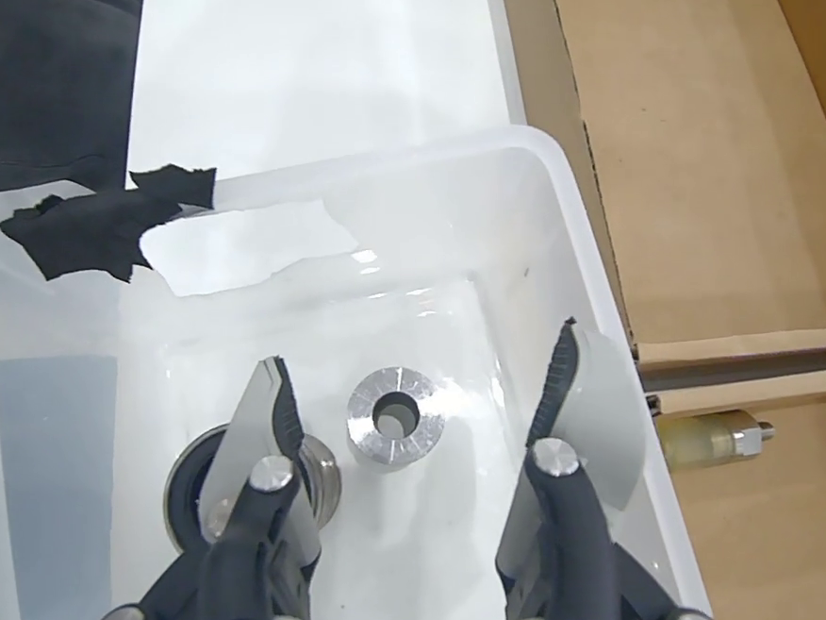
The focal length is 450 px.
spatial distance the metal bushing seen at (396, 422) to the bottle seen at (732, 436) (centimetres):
15.8
